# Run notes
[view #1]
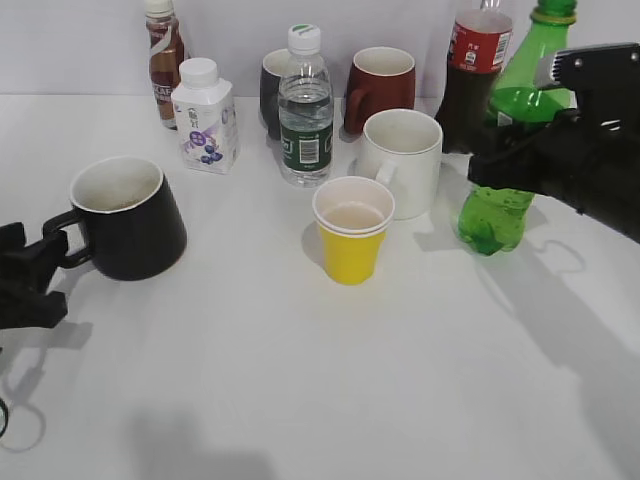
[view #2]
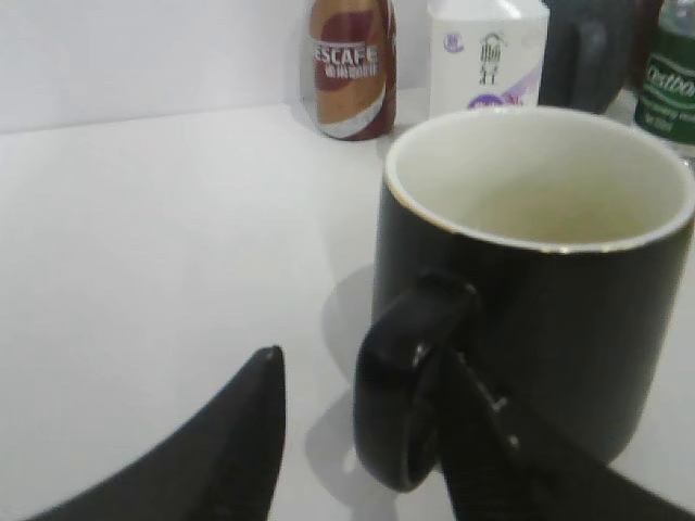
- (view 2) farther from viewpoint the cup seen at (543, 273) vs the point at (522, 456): cup seen at (543, 273)
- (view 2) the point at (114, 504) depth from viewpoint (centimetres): 6.3
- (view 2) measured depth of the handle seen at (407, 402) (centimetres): 11.0
